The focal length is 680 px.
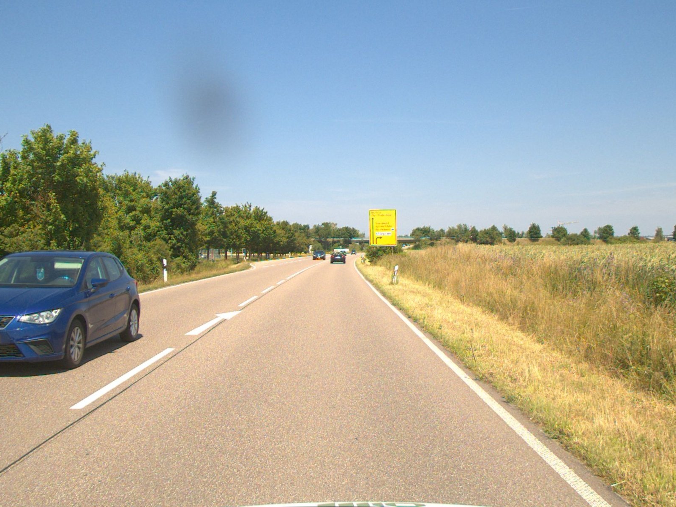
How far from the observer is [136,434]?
18.6 ft

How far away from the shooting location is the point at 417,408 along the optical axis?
21.9 feet

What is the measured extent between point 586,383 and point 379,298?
46.9 ft

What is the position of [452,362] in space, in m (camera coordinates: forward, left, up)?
(9.49, -1.59, -1.45)

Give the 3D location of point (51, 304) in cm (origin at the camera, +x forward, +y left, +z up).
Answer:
(934, 393, -67)

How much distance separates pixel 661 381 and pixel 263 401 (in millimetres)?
4939

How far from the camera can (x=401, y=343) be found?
11.4m

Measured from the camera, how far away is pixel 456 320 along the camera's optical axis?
1491 cm

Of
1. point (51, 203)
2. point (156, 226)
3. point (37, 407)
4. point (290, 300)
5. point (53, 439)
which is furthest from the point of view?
point (156, 226)

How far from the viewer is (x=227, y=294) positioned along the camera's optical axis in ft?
76.0

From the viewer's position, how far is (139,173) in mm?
57091

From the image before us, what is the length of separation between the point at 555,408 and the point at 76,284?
271 inches

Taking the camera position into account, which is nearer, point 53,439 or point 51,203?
point 53,439

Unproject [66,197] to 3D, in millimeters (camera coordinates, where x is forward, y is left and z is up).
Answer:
(23300, 9284, 1823)

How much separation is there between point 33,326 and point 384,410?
520 centimetres

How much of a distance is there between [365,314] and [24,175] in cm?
1239

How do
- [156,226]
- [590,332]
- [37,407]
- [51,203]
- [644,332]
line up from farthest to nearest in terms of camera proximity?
[156,226] → [51,203] → [590,332] → [644,332] → [37,407]

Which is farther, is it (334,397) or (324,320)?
(324,320)

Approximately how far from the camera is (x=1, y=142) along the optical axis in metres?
22.2

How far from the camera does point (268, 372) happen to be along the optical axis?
8580 millimetres

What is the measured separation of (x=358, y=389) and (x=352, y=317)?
26.8 feet

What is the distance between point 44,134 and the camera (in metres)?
21.5
